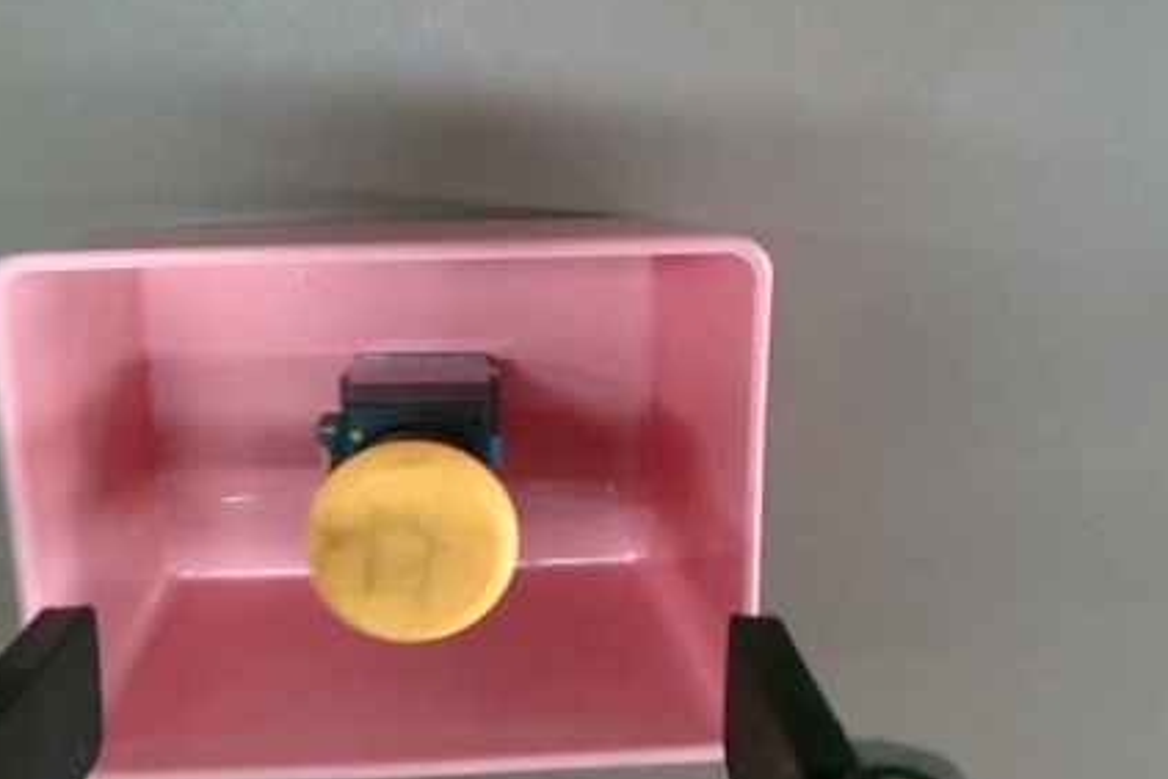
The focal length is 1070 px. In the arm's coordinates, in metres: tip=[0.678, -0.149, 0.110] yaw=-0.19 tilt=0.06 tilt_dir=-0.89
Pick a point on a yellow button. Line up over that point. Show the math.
Yellow button: pixel (412, 537)
Where the gripper would land: (423, 559)
Error right in the image ≈ -0.002 m
Error up in the image ≈ 0.005 m
Image right, in the arm's axes = (cos(yaw), sin(yaw)) = (cos(-0.19), sin(-0.19)) = (0.982, -0.189)
Image up, in the arm's axes = (-sin(yaw), cos(yaw)) = (0.189, 0.982)
Move = error right × image right + error up × image up = -0.002 × (0.982, -0.189) + 0.005 × (0.189, 0.982) = (-0.001, 0.005) m
New position = tip + move = (0.678, -0.149) + (-0.001, 0.005) = (0.677, -0.144) m
Distance to move = √((-0.001)² + 0.005²) = 0.005 m
Lined up before the move (within 0.02 m)? 0.005 < 0.02, so yes
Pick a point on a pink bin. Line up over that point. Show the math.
Pink bin: pixel (45, 440)
Where the gripper would land: (423, 559)
Error right in the image ≈ -0.073 m
Error up in the image ≈ 0.019 m
Image right, in the arm's axes = (cos(yaw), sin(yaw)) = (cos(-0.19), sin(-0.19)) = (0.982, -0.189)
Image up, in the arm's axes = (-sin(yaw), cos(yaw)) = (0.189, 0.982)
Move = error right × image right + error up × image up = -0.073 × (0.982, -0.189) + 0.019 × (0.189, 0.982) = (-0.068, 0.032) m
New position = tip + move = (0.678, -0.149) + (-0.068, 0.032) = (0.610, -0.117) m
Distance to move = √((-0.068)² + 0.032²) = 0.075 m
Lined up before the move (within 0.02 m)? 0.075 ≥ 0.02, so no
